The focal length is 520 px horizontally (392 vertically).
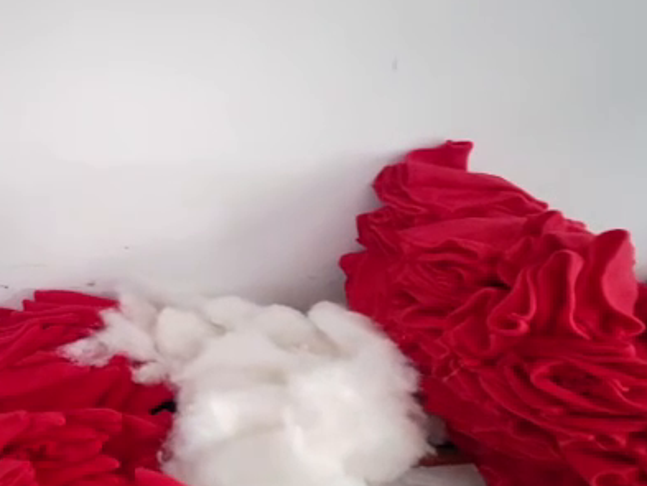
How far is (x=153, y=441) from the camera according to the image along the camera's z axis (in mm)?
506

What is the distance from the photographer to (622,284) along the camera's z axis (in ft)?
1.59

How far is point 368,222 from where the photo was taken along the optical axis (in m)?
0.66

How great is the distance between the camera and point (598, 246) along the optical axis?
47.1 cm

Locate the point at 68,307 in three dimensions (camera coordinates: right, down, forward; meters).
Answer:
(-0.328, 0.111, 0.620)

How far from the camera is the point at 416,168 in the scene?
0.61m

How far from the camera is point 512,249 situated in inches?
19.47

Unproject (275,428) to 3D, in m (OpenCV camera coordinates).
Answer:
(-0.039, 0.212, 0.441)

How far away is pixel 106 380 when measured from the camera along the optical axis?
555 mm

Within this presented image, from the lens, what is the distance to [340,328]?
0.55 m

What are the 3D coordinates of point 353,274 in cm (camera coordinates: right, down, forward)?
(3.2, 5.3, 68.8)

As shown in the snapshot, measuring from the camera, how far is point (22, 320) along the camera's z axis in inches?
23.16
